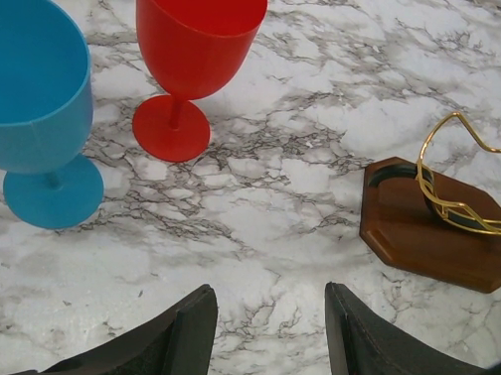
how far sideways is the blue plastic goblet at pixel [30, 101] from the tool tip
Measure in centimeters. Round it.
17 centimeters left
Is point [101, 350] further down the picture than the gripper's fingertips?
yes
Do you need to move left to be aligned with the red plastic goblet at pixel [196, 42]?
yes
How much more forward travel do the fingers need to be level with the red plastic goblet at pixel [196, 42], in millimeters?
approx. 163 millimeters
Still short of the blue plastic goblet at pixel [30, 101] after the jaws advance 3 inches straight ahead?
yes
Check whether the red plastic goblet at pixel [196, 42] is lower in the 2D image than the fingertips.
no
